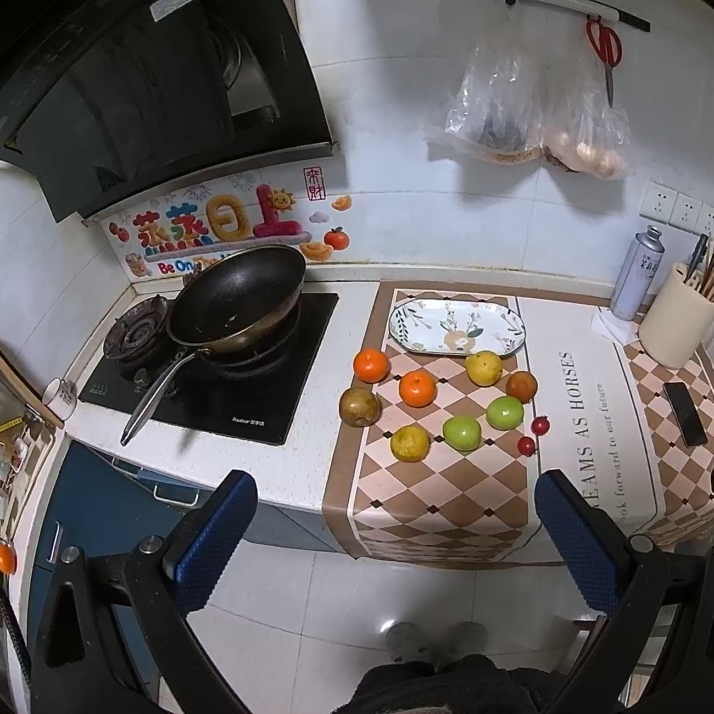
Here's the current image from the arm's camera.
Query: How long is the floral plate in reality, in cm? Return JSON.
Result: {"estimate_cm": 28.1}
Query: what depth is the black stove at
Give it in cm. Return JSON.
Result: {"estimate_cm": 61.1}
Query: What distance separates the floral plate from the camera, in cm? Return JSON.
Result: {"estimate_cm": 69.7}
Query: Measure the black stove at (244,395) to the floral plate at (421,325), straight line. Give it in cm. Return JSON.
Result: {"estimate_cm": 38.6}
